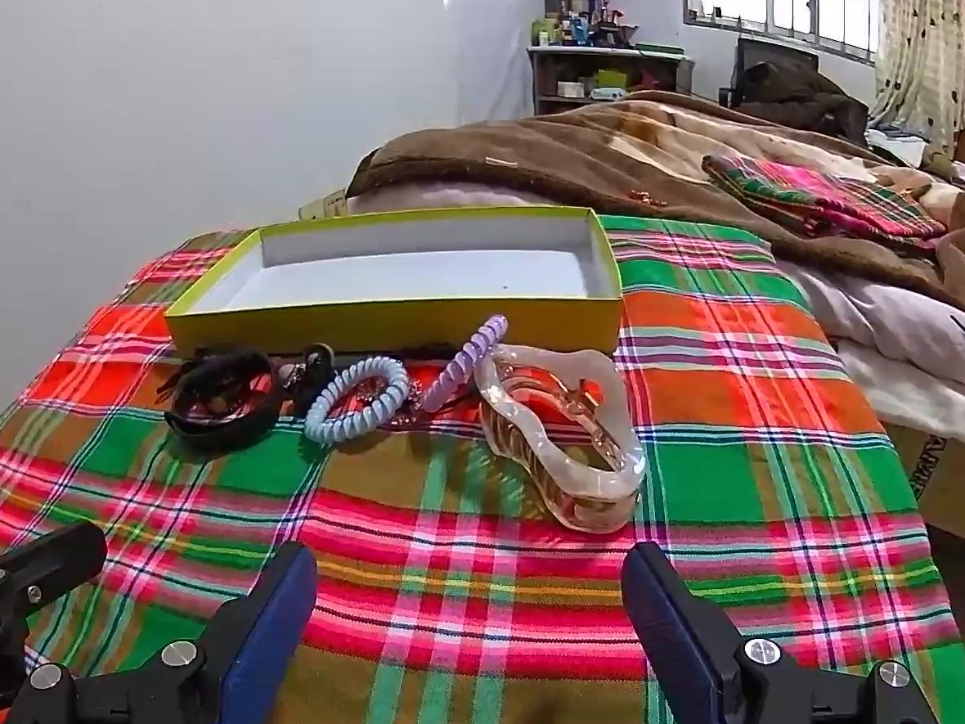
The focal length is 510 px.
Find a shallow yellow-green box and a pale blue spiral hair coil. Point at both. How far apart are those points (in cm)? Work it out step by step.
Shallow yellow-green box: pixel (398, 279), depth ≈ 34.7 cm
Pale blue spiral hair coil: pixel (326, 430), depth ≈ 21.5 cm
Difference in the image plane ≈ 10.6 cm
Depth difference = 34.7 - 21.5 = 13.2 cm
Total distance = √(difference in the image plane² + depth difference²) = √(10.6² + 13.2²) = 16.9 cm
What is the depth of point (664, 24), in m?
1.795
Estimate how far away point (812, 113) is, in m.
1.469
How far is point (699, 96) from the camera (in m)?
2.004
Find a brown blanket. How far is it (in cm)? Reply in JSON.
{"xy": [626, 157], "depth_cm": 63.9}
